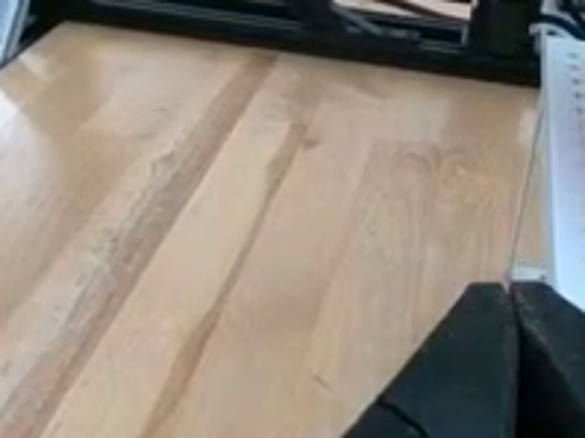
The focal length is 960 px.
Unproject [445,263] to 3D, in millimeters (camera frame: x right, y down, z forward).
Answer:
(86, 24, 518)

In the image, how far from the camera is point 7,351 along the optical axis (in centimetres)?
44.3

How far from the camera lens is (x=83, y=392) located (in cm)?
42.2

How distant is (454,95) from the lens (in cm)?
71.5

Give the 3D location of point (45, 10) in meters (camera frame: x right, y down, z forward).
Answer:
(-0.197, -0.170, 0.789)

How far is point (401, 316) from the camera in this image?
475 mm

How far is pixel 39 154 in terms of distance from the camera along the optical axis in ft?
1.979

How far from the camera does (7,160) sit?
0.594 m

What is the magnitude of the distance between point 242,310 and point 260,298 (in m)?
0.012

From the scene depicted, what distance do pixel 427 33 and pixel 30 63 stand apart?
31.3 cm

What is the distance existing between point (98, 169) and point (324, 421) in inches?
9.83

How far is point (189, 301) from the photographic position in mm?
479

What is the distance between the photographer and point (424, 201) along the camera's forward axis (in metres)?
0.575

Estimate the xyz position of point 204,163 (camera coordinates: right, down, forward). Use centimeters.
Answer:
(-5.2, -3.6, 60.2)

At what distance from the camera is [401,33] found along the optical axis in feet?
2.490
